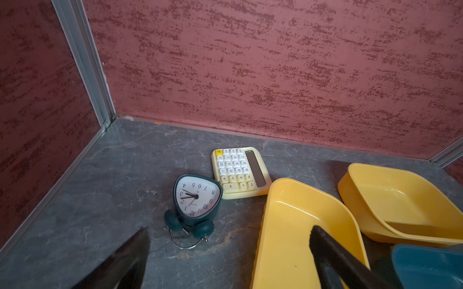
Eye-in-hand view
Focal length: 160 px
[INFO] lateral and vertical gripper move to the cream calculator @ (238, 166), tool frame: 2.2 cm right; 12.7 cm down
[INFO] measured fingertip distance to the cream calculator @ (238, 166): 28.3 cm
